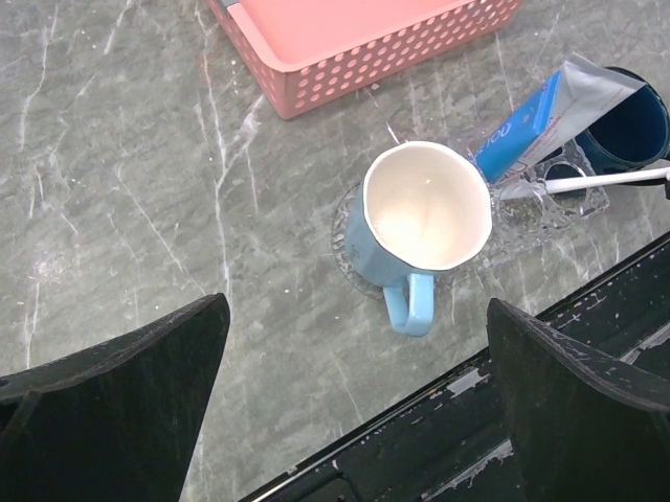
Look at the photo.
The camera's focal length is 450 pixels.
Q1. sideways move needed to align with the dark blue mug (inches)? Don't use digits.
A1. Right by nine inches.

Q2. distance from camera to the dark blue mug (inches)? Don't use digits.
A2. Sixteen inches.

